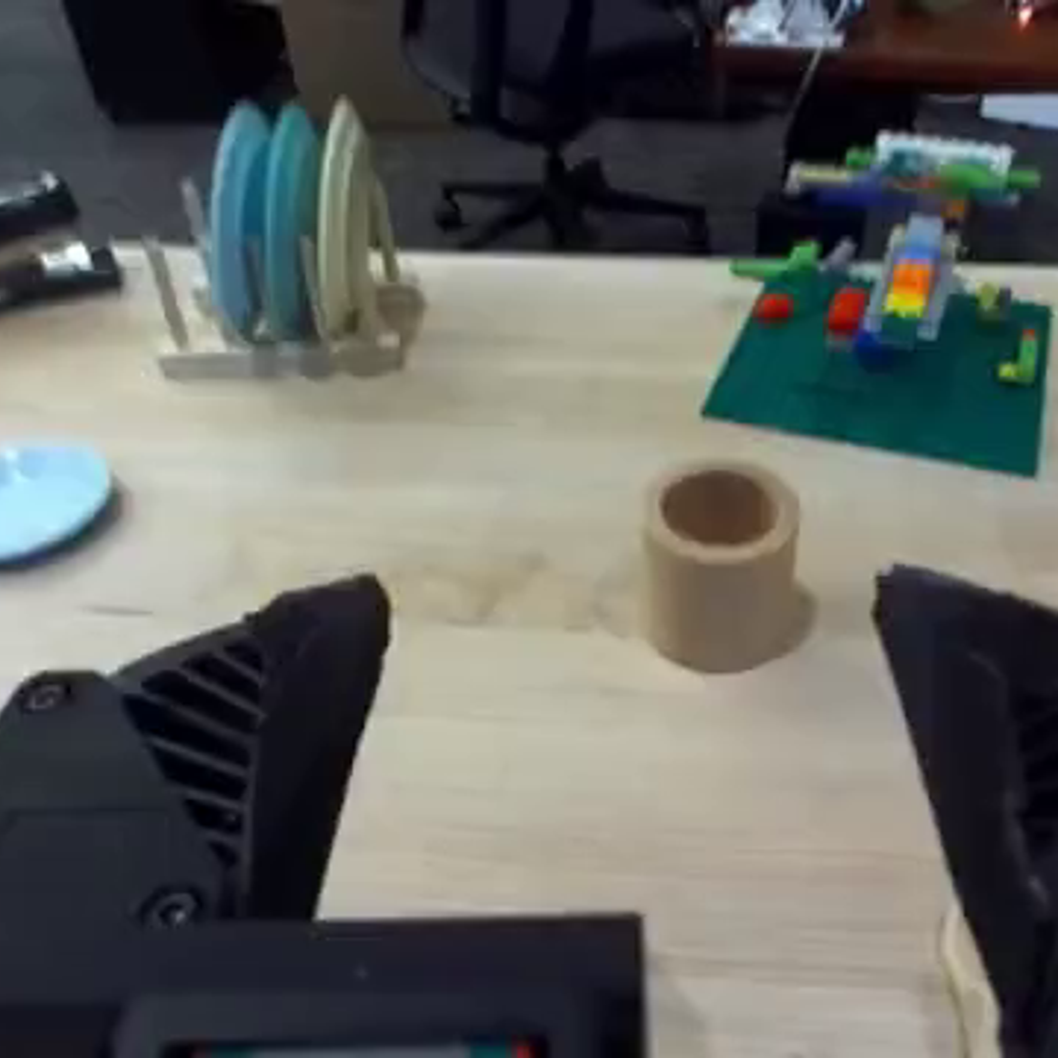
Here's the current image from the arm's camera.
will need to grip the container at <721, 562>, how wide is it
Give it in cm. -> 5.3 cm
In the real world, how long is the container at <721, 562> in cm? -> 7.9 cm
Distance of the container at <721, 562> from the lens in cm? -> 37.1 cm
